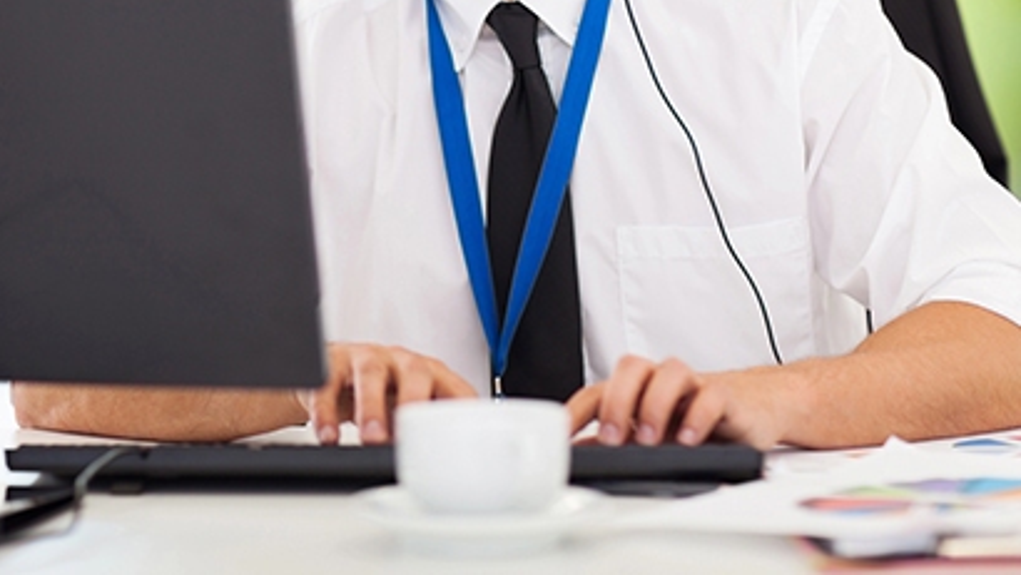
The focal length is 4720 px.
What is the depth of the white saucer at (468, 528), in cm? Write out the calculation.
Edge pixels: (363, 511), (602, 511)
Physical size ~ 12.2 cm
Size in pixels = 602 - 363 = 239 px
Depth = focal length * physical size / size in pixels = 4720 * 12.2 / 239 = 240.9 cm
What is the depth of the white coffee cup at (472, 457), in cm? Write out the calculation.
Edge pixels: (395, 457), (570, 457)
Physical size ~ 8.9 cm
Size in pixels = 570 - 395 = 175 px
Depth = focal length * physical size / size in pixels = 4720 * 8.9 / 175 = 240.0 cm
